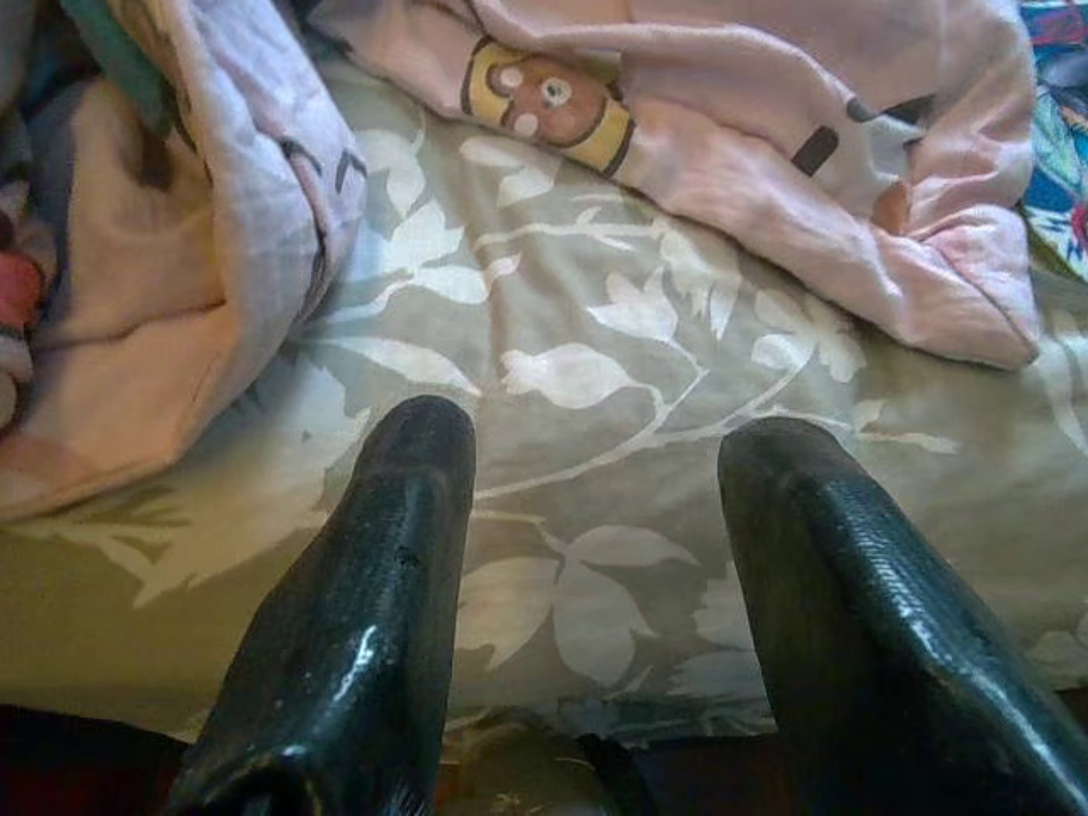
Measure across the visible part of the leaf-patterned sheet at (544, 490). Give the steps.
True span ≈ 21.0 cm
Endpoints: (542, 712), (549, 156)
Apparent span = sqrt((549 - 542)^2 + (712 - 156)^2) = 556 px
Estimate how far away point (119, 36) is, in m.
0.181
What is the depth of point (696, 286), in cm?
24.3
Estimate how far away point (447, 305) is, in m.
0.230
